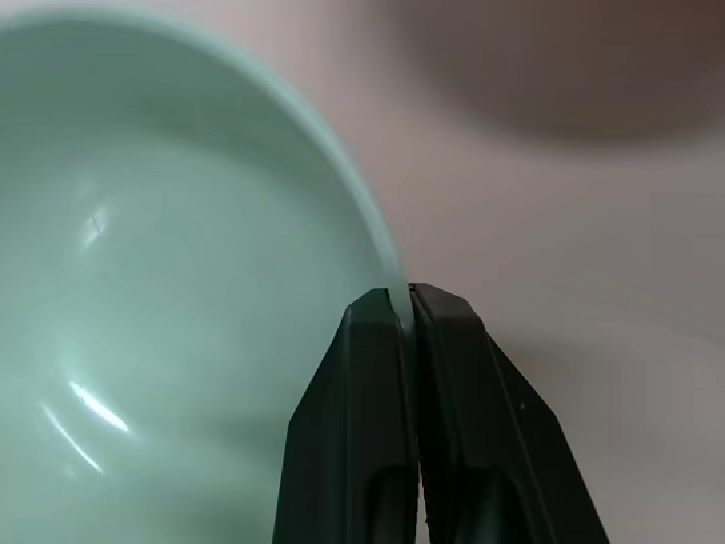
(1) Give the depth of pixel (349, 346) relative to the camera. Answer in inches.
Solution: The depth is 2.9 inches.
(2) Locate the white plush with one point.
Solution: The camera can't see the white plush from here.
